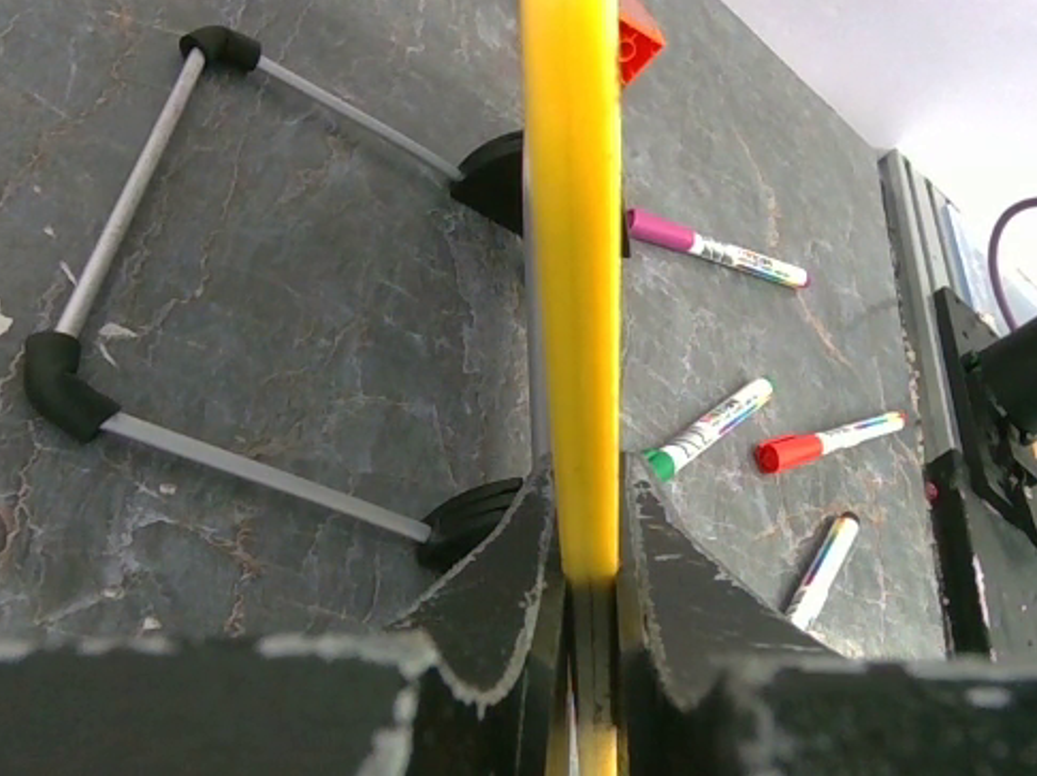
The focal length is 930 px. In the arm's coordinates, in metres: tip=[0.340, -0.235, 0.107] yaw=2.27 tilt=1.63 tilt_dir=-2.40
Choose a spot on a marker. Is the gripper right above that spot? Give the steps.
Marker: pixel (722, 418)
Going straight down, the gripper lands at: (332, 689)
Error right in the picture ~ 0.134 m
Error up in the picture ~ 0.146 m
Picture right, in the arm's axes = (cos(yaw), sin(yaw)) = (cos(2.27), sin(2.27)) = (-0.644, 0.765)
Picture up, in the arm's axes = (-sin(yaw), cos(yaw)) = (-0.765, -0.644)
Move = error right * picture right + error up * picture up = 0.134 * (-0.644, 0.765) + 0.146 * (-0.765, -0.644) = (-0.198, 0.008) m
New position = tip + move = (0.340, -0.235) + (-0.198, 0.008) = (0.142, -0.227) m
Distance to move = sqrt((-0.198)**2 + 0.008**2) = 0.198 m
Lined up (within 0.02 m)? 0.198 >= 0.02, so no
